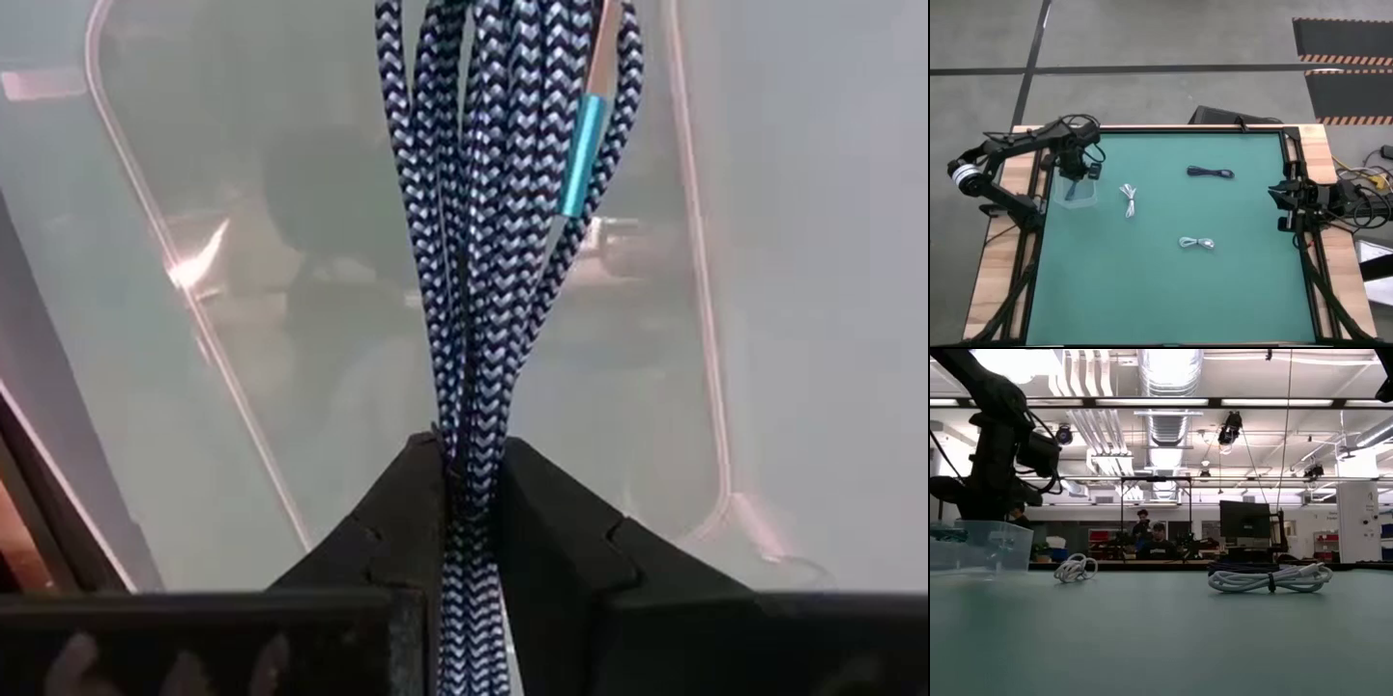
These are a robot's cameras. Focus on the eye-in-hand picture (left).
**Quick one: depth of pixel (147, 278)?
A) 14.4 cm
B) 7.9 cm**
A

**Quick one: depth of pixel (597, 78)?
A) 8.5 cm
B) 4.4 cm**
A

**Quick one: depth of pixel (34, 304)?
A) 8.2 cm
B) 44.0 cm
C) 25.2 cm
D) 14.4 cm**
D

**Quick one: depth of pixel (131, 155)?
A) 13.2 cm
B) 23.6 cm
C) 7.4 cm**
A

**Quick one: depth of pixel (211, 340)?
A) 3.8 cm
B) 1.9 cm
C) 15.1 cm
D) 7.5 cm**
C

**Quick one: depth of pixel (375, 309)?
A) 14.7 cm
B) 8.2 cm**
A

